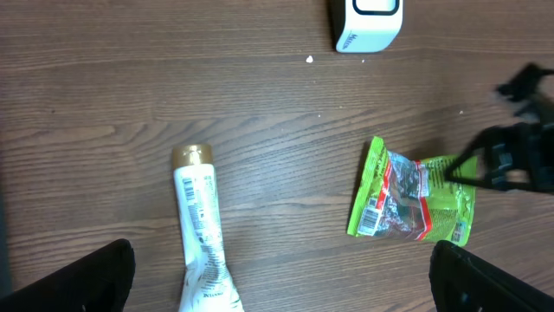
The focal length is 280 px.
**Next, the distance between the spot at column 146, row 223 and the spot at column 393, row 173. I need it in cm.**
approximately 33.5 cm

**Quick one: depth of the spot at column 114, row 102, in cm?**
approximately 36.2 cm

**The spot at column 181, row 41 is how far from the camera, in cm?**
approximately 39.4 cm

**What's the spatial distance between the spot at column 114, row 102 and the spot at column 42, row 189, in cm?**
approximately 13.1 cm

